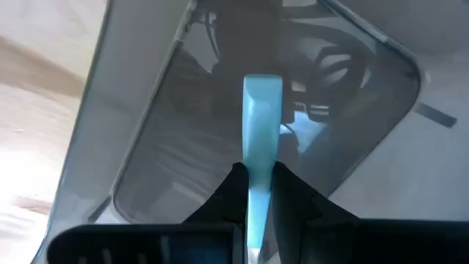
grip width for the light-blue handle (inches): 0.5
